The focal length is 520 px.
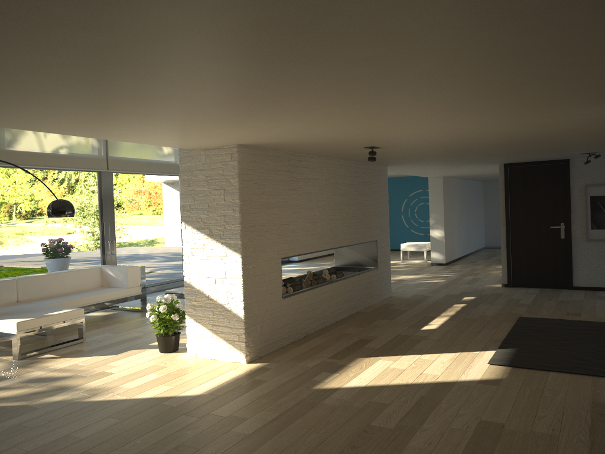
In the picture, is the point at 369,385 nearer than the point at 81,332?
Yes

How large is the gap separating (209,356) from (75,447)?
1.82 meters

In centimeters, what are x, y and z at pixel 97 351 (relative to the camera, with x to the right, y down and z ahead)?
(-207, 133, 530)

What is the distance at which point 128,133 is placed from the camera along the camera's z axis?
3772 millimetres

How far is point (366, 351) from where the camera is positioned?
4929 millimetres

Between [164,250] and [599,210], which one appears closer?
[599,210]

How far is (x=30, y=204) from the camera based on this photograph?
7.26 metres

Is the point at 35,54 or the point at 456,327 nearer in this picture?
the point at 35,54

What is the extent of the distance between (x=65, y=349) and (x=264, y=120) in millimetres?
3588

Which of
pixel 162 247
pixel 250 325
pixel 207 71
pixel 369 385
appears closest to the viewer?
pixel 207 71

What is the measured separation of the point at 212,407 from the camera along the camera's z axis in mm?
3657

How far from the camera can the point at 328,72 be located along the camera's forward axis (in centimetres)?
229

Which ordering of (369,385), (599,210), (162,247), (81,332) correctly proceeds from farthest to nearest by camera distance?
(162,247) → (599,210) → (81,332) → (369,385)

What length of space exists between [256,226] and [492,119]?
224 centimetres

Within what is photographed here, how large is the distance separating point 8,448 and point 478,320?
4797 mm

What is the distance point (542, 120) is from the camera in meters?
3.93

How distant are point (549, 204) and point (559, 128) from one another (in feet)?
13.0

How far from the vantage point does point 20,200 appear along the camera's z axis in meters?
7.14

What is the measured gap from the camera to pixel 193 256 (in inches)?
194

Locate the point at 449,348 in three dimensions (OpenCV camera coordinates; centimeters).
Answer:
(138, 120, 492)

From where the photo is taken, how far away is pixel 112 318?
6991 mm

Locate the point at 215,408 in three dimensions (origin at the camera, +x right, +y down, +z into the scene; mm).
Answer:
(-606, 1307, 3646)

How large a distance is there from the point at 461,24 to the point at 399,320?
488cm
